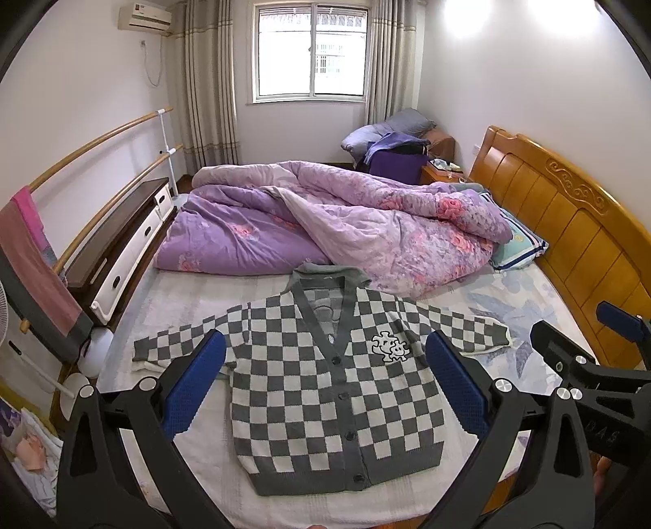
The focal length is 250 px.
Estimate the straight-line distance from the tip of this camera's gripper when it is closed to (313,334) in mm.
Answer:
663

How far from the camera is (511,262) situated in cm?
101.0

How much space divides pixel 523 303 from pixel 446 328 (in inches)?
19.06

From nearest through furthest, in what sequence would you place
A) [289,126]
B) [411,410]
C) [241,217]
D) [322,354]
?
[411,410] → [322,354] → [241,217] → [289,126]

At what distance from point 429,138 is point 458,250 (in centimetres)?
180.7

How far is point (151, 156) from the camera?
6.993ft

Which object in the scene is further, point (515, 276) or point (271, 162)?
point (271, 162)

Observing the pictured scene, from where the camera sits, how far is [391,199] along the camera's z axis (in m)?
1.103

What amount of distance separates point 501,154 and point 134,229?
2.827m

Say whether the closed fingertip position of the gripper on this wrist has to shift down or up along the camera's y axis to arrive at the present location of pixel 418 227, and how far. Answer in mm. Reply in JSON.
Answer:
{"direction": "up", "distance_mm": 175}

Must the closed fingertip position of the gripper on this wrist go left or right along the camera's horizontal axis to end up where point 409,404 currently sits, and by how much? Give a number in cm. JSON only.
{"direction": "right", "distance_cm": 23.8}

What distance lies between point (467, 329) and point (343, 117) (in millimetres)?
2957

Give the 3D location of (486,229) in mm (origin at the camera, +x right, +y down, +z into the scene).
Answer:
(688, -133, 898)

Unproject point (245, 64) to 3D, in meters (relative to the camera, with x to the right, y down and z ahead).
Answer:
(-0.988, -2.421, 2.246)

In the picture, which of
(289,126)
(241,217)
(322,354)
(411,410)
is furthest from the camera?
(289,126)

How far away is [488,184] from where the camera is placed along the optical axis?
1.466m

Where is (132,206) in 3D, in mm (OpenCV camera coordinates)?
(-1633, -459, 1615)

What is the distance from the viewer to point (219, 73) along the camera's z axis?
85.26 inches

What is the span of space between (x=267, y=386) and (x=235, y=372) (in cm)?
10.4

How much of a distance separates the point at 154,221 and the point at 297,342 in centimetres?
191.2

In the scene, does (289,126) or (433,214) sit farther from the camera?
(289,126)

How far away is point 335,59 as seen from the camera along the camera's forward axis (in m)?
2.438

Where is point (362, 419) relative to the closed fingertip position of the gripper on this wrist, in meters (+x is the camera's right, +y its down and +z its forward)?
(0.098, 0.385, 0.429)

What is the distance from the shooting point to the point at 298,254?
3.179 ft

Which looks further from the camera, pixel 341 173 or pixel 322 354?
pixel 341 173

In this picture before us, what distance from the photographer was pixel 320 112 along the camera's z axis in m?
2.786

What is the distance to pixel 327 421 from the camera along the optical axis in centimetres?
55.5
